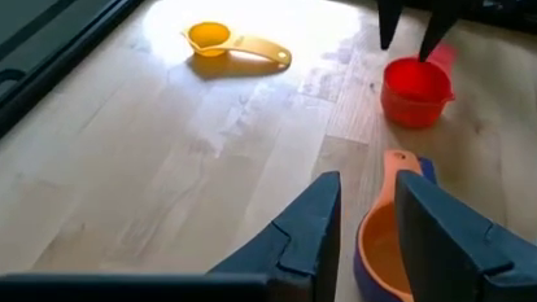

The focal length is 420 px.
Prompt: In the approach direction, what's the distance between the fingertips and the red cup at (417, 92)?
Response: About 36.0 centimetres

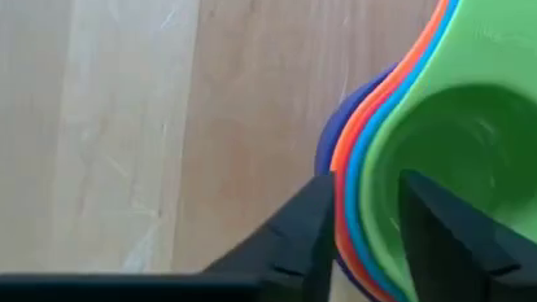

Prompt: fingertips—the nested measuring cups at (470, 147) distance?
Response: About 4.7 centimetres

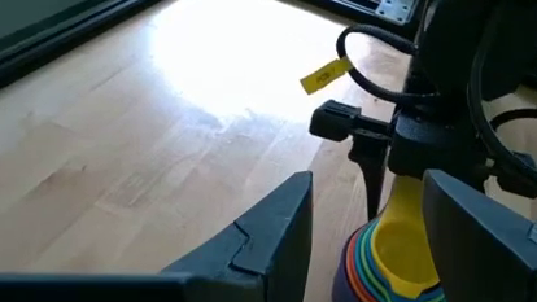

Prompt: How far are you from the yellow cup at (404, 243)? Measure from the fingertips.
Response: About 17.0 centimetres

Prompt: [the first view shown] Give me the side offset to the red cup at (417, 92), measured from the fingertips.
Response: 8.6 centimetres to the right

